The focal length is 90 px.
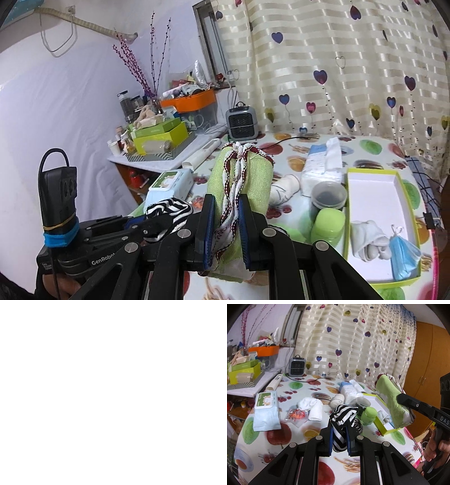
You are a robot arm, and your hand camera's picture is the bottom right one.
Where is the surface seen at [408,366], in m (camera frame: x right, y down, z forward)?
(0.939, -0.387, 0.830)

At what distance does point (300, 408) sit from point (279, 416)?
76 mm

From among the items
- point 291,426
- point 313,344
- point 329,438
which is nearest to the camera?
point 329,438

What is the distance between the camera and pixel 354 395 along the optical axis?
1.280 ft

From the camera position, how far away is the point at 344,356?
74.9cm

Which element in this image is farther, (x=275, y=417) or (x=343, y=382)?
(x=343, y=382)

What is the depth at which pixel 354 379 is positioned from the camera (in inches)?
35.40

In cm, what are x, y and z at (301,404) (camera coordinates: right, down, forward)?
(-12.6, 3.2, 27.0)

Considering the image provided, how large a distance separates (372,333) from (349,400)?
713mm

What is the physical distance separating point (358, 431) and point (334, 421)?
0.099ft

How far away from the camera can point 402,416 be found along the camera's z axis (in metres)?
0.113

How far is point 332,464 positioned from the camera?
16.2 centimetres

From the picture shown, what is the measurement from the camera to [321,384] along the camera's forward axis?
529mm

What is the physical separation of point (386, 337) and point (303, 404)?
1.031m

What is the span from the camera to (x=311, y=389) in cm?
44.7

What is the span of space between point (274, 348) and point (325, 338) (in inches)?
16.75

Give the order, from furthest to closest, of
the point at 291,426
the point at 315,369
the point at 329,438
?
the point at 315,369 → the point at 291,426 → the point at 329,438

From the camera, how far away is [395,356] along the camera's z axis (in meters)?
0.822

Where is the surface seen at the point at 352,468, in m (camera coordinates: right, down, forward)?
(0.036, 0.190, 0.159)

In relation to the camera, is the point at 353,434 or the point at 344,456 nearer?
the point at 353,434

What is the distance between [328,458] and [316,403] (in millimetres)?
185

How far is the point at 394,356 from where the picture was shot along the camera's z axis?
82.4 centimetres

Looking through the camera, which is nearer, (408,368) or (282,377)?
(282,377)
